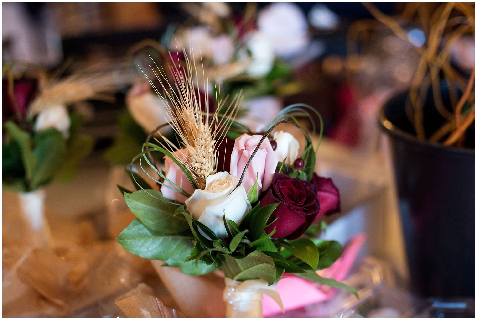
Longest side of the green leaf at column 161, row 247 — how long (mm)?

Around 92mm, longest side.

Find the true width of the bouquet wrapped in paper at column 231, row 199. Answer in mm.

Around 190mm, I'd say.

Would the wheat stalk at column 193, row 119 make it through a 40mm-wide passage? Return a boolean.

false

